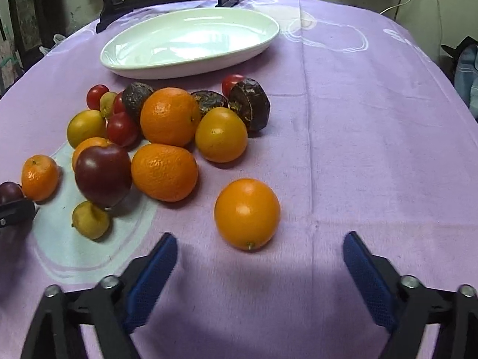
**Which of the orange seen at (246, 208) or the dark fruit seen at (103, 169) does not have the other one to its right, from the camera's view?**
the orange

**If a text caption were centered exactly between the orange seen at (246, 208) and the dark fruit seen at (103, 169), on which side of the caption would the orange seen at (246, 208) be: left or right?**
right

